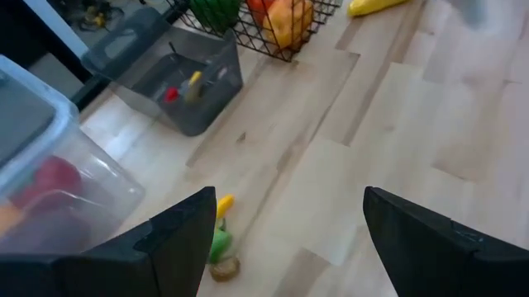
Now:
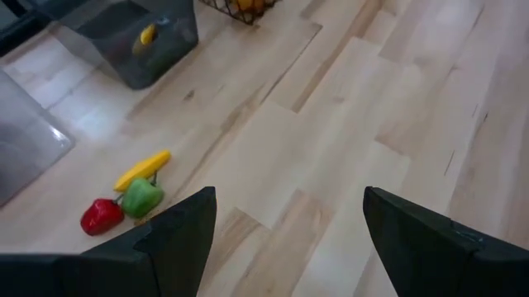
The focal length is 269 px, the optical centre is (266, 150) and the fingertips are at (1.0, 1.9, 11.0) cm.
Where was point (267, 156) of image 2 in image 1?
[325, 192]
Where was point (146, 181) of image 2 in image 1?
[217, 228]
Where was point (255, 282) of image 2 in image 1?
out of view
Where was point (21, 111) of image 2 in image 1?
[97, 166]
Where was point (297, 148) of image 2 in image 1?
[353, 182]
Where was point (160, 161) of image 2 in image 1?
[226, 205]
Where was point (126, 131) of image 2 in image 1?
[188, 177]
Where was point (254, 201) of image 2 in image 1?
[320, 240]
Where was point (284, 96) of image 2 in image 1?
[333, 130]
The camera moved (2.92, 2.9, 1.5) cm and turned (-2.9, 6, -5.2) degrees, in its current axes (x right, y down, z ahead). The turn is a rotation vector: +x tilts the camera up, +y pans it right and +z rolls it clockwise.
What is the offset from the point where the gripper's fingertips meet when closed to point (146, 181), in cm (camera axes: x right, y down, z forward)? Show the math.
Match in image 1: (217, 228)
Lens distortion: small
With the camera's turn undone = (217, 228) rotated by (2.9, -6, 5.2) degrees = (182, 209)
Parallax in x = 182 - 146 = 36 px
Pixels from centre = 182 - 266 = -84 px
Depth = (focal length * move right - pixels from centre * move ahead) / parallax = (269 * 2.92 - (-84) * 1.5) / 36 = (785.48 - (-126)) / 36 = 911.48 / 36 = 25.3 cm
Right of the camera = (x - centre x) * depth / focal length = (146 - 266) * 25.3 / 269 = -11.3 cm
Down from the camera = (y - centre y) * depth / focal length = (181 - 150) * 25.3 / 269 = 2.9 cm
Offset = (right, down, depth) - fingertips = (-11.3, 2.9, 25.3) - (1.0, 1.9, 11.0) = (-12.3, 1.0, 14.3) cm
Would closing now pinch that exact spot? no
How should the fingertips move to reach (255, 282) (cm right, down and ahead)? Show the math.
Match in image 1: out of view, so can't triangulate
Estimated depth: about 23.1 cm
Right of the camera = (x - centre x) * depth / focal length = (255 - 266) * 23.1 / 269 = -0.9 cm
Down from the camera = (y - centre y) * depth / focal length = (282 - 150) * 23.1 / 269 = 11.3 cm
Offset = (right, down, depth) - fingertips = (-0.9, 11.3, 23.1) - (1.0, 1.9, 11.0) = (-1.9, 9.4, 12.1) cm
Would closing now pinch that exact spot? no
